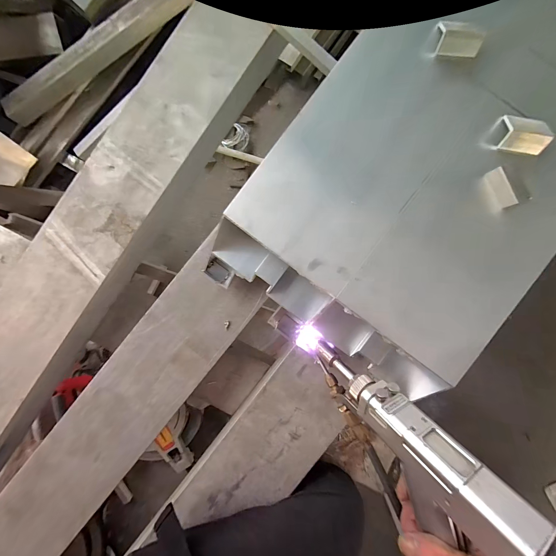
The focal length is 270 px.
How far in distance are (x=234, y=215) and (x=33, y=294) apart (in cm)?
32.8

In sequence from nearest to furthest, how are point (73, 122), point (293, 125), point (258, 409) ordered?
point (293, 125) < point (258, 409) < point (73, 122)

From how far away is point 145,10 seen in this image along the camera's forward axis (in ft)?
3.033

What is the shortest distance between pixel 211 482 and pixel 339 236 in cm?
37.3

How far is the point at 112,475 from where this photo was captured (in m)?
0.380

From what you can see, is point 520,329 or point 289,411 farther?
point 520,329

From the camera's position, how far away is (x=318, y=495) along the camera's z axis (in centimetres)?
37.8

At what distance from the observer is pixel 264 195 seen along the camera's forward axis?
293 mm

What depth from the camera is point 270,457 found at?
0.379 meters

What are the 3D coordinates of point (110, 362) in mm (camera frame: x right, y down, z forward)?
(-241, 121, 392)

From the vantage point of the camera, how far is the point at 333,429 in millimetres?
374

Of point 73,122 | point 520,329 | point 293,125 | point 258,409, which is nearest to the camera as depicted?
point 293,125

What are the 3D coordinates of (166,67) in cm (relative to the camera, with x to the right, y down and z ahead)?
(-15.9, -30.1, 38.9)

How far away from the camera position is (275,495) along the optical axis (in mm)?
373

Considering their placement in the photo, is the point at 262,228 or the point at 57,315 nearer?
the point at 262,228

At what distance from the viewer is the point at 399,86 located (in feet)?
0.951

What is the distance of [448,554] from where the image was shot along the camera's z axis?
0.200 m

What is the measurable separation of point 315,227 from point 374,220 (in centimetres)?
6.4

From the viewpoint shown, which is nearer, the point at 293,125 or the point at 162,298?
the point at 293,125

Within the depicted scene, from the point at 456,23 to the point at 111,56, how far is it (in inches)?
45.88

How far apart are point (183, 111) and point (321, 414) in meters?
0.469

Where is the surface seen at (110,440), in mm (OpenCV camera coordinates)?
(-234, 227, 381)
